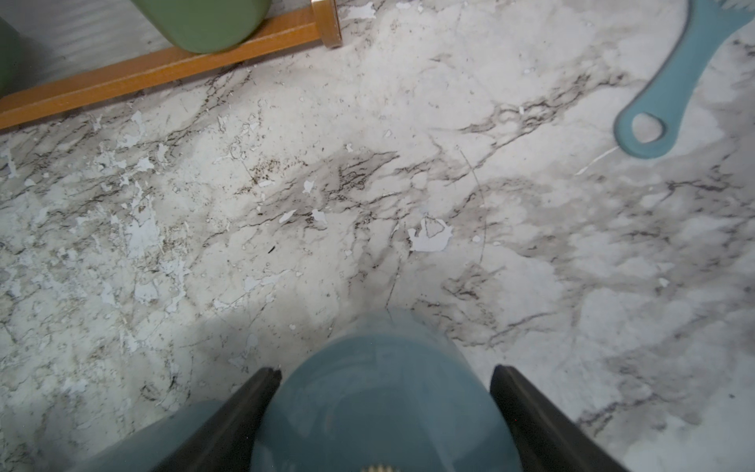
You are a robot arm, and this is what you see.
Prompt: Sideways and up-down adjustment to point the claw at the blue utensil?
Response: 6.4 in right, 3.5 in up.

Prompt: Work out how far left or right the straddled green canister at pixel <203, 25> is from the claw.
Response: 3.9 in left.

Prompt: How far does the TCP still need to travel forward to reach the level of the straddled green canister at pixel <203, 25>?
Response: Approx. 4.3 in.

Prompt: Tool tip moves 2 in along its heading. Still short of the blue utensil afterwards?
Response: Yes.

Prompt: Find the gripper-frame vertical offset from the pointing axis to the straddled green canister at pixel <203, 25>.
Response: 4.6 in up.

